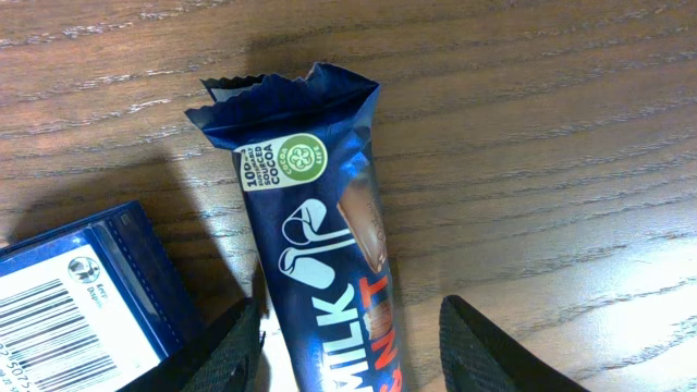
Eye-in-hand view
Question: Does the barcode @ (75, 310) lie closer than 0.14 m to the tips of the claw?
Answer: Yes.

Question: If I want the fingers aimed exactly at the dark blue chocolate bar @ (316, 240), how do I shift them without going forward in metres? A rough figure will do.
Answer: left by 0.01, up by 0.03

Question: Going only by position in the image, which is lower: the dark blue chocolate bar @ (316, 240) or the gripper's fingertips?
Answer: The gripper's fingertips.

